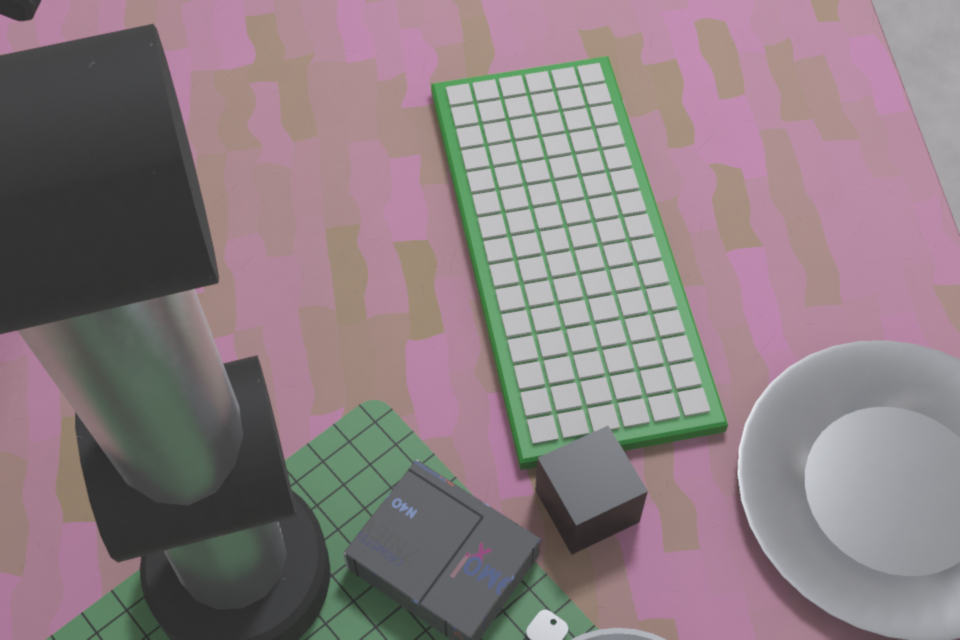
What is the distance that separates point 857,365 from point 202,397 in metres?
0.47

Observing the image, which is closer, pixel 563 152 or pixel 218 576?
pixel 218 576

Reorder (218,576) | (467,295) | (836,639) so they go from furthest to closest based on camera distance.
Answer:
(467,295) > (836,639) > (218,576)

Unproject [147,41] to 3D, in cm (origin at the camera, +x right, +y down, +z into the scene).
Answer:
(-9.4, -7.9, 39.1)

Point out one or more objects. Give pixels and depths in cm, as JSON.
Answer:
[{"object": "keyboard", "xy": [573, 261], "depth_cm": 90.2}, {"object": "box", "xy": [442, 554], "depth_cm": 78.5}]

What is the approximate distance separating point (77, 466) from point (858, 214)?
53.6cm

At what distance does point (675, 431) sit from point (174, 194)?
0.51 metres

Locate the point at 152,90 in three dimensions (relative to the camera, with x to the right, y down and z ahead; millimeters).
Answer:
(-90, -63, 380)

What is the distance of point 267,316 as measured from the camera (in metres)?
0.90

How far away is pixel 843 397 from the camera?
0.86m

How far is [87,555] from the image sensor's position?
0.81m

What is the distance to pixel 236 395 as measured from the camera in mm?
635

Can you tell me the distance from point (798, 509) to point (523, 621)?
17.7cm

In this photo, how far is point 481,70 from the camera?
100.2 centimetres

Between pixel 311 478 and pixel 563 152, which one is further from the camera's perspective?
pixel 563 152

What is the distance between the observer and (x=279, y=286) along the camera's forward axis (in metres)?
0.91

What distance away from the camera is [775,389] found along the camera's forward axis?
854mm

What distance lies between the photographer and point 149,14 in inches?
40.56
